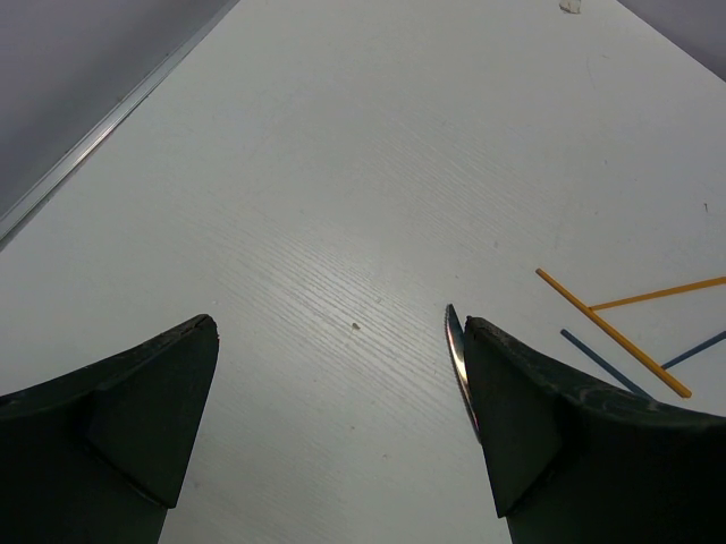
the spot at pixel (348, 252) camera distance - 38 cm
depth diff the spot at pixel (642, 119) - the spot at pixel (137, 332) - 15 cm
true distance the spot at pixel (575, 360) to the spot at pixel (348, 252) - 23 cm
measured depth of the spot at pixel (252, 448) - 33 cm
